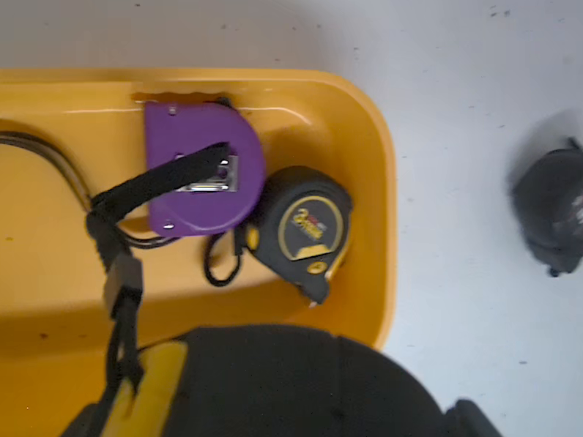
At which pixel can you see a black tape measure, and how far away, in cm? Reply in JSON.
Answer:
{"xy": [570, 208], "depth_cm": 33.8}

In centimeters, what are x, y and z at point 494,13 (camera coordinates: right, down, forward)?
(14.6, -13.9, 34.0)

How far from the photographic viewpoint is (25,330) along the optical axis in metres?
0.283

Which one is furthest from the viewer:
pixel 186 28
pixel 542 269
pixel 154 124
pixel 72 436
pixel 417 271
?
pixel 542 269

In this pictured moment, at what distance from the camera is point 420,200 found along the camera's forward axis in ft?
1.146

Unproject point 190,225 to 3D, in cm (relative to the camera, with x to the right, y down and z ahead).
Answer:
(-5.5, 0.2, 27.0)

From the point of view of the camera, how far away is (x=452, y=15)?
331 millimetres

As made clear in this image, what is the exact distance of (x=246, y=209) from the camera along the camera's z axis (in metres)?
0.277

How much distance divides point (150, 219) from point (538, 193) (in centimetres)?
26.3

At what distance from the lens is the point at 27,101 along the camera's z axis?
25.1 centimetres

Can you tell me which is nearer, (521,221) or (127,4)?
(127,4)

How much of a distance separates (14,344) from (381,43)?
0.278 metres

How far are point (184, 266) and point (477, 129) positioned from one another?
0.731 ft

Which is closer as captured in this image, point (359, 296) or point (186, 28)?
point (186, 28)

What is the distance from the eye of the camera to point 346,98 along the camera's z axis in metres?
0.254

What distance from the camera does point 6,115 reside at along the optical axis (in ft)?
0.834

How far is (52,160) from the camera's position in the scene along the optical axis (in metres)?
0.259

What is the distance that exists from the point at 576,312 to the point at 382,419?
398 millimetres
